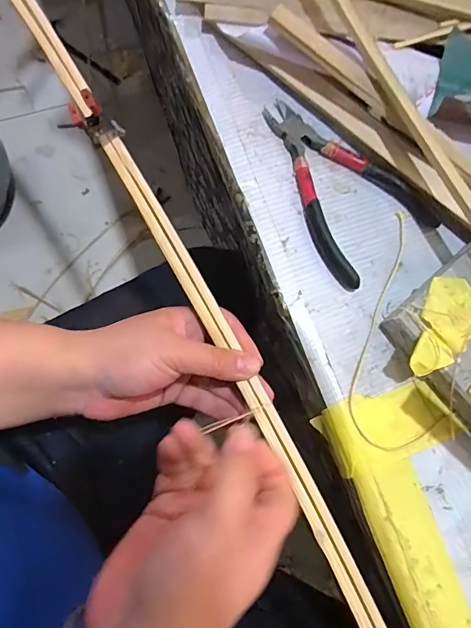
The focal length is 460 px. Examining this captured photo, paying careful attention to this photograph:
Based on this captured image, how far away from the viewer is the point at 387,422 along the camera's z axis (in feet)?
1.054

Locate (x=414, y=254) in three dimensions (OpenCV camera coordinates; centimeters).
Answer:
(13.4, -4.5, 34.8)

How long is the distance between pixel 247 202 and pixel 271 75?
10.7cm

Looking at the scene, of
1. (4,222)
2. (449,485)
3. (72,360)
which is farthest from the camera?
(4,222)

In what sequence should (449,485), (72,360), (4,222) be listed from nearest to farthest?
1. (72,360)
2. (449,485)
3. (4,222)

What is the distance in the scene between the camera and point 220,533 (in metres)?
0.211

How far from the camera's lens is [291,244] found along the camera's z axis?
1.111ft

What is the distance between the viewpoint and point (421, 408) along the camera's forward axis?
325 mm

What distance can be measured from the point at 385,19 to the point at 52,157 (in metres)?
0.956

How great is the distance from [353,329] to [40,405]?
21.7 centimetres

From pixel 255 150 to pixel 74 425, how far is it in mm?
282

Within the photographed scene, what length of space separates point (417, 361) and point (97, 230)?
3.042 ft

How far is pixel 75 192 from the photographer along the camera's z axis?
110.0 centimetres

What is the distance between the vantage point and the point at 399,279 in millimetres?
343

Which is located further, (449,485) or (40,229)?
(40,229)

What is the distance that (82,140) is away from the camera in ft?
3.667

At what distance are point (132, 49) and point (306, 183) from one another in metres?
1.150

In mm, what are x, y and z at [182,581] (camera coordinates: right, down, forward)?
(-23, 116, 202)

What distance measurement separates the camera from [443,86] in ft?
1.128

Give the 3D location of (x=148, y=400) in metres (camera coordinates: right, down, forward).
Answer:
(-0.062, 0.061, 0.327)

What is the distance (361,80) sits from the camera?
33.7 centimetres

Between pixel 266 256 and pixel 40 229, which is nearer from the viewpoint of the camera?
pixel 266 256

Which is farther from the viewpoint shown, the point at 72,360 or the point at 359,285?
the point at 359,285
